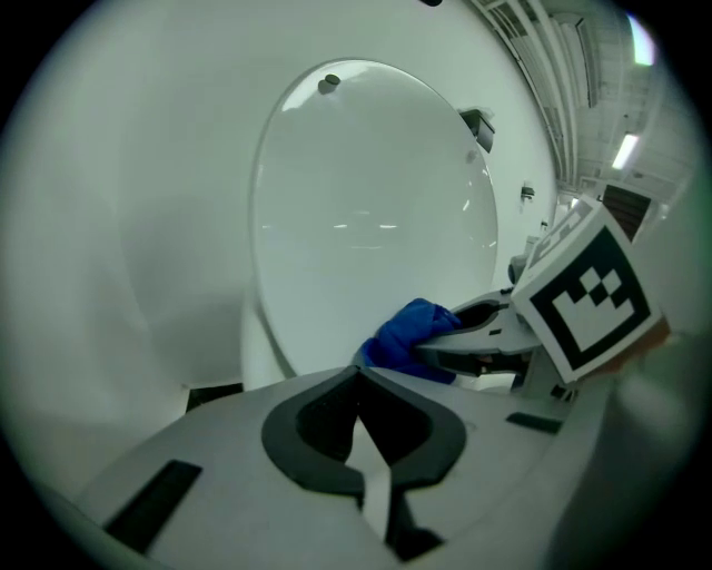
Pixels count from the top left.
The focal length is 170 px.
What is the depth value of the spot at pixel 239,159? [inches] 10.7 in
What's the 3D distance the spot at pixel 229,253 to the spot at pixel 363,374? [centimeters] 38.5 cm
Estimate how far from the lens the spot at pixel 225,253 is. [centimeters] 31.5 cm
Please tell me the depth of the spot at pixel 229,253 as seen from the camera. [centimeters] 31.9 cm
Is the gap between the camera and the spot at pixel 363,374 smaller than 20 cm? yes
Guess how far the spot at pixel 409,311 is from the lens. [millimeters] 167 mm
